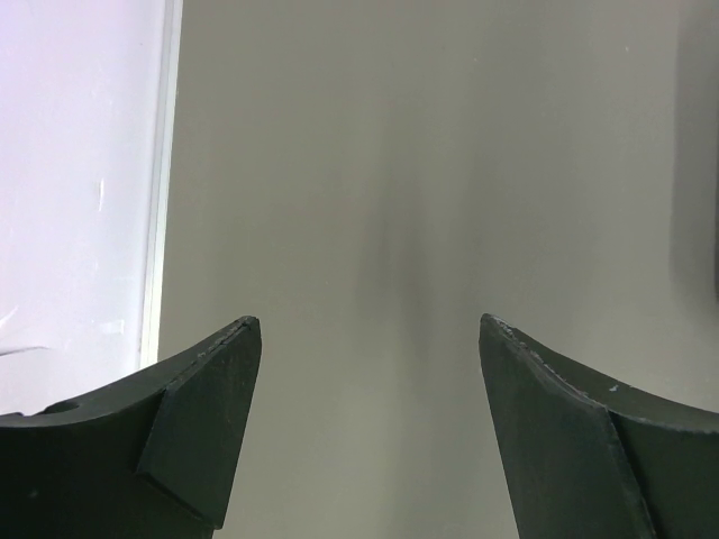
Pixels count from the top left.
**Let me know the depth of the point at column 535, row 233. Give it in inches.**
10.1 in

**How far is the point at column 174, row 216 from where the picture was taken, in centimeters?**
34.9 cm

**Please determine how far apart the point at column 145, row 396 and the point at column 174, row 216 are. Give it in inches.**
11.7 in

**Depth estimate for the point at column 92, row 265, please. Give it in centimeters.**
36.4 cm

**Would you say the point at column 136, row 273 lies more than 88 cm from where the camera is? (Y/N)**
N

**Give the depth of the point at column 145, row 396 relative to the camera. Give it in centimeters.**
8.1 cm

